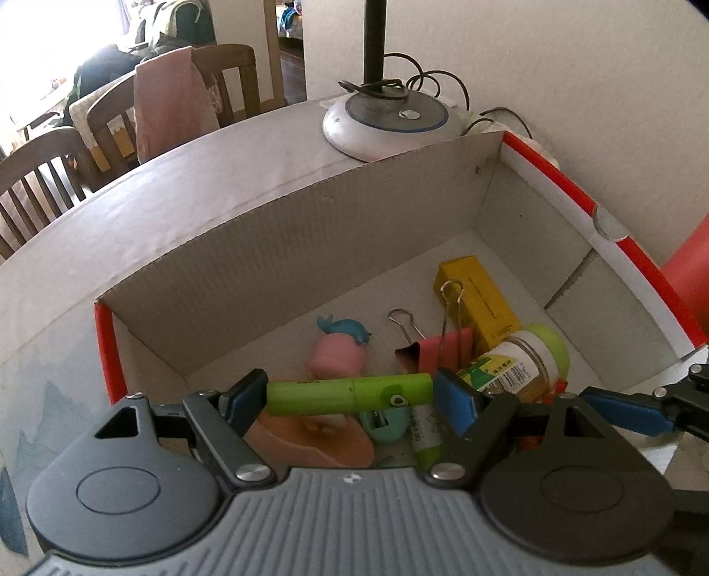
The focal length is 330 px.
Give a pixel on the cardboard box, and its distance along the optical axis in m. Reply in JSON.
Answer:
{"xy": [266, 231], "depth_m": 0.159}

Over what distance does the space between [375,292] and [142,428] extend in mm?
192

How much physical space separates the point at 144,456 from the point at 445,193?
22.2 centimetres

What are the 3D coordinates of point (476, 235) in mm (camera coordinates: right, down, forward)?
(109, -52, 273)

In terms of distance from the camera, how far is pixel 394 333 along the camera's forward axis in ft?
0.743

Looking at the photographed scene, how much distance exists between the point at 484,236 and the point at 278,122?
295 mm

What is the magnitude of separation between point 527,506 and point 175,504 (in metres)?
0.062

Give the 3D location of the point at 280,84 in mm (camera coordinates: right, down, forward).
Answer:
(-433, -1275, 1695)

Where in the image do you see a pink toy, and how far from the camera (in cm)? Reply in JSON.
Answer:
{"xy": [339, 355], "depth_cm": 18.8}

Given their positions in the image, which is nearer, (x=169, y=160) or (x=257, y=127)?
(x=169, y=160)

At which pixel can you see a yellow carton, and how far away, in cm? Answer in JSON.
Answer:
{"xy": [479, 301], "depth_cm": 20.4}

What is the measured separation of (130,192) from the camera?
31.6 cm

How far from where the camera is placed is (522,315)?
0.235 metres

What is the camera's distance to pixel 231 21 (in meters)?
1.178

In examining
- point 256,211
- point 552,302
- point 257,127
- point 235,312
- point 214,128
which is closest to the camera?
point 256,211

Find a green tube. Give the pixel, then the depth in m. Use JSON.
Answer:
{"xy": [350, 395], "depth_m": 0.140}

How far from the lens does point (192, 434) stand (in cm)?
8.8

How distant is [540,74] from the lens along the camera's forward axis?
0.328m

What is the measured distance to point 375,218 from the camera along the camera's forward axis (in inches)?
7.80

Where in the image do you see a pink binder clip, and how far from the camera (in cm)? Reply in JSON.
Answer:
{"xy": [443, 350], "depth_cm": 18.5}

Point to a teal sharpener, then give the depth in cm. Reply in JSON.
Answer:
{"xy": [386, 426], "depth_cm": 17.2}

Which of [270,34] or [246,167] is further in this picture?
[270,34]

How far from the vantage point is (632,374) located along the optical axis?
0.168 meters
